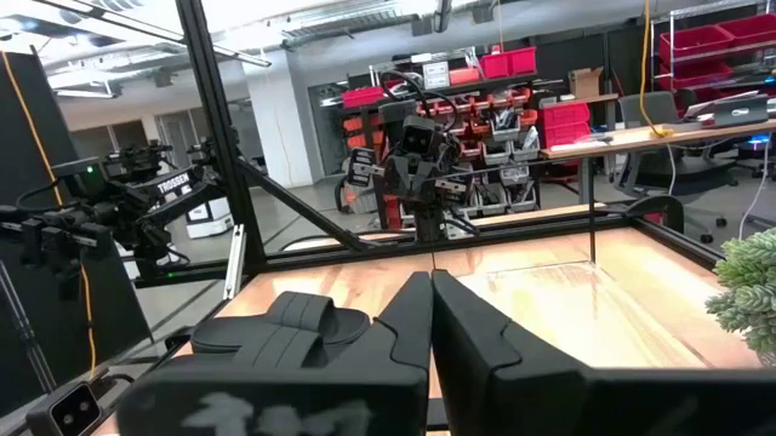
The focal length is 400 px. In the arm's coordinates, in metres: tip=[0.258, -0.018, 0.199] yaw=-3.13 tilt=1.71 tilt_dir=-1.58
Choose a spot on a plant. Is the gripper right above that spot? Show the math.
Plant: pixel (742, 308)
Where the gripper would land: below the picture
Error right in the picture ≈ 0.239 m
Error up in the picture ≈ 0.172 m
Picture right, in the arm's axes = (cos(yaw), sin(yaw)) = (cos(-3.13), sin(-3.13)) = (-1.000, -0.012)
Picture up, in the arm's axes = (-sin(yaw), cos(yaw)) = (0.012, -1.000)
Move = error right * picture right + error up * picture up = 0.239 * (-1.000, -0.012) + 0.172 * (0.012, -1.000) = (-0.237, -0.175) m
Goal = tip + move = (0.258, -0.018) + (-0.237, -0.175) = (0.021, -0.193) m
Length of the move = sqrt((-0.237)^2 + (-0.175)^2) = 0.295 m
Lined up (within 0.02 m)? 0.295 >= 0.02, so no
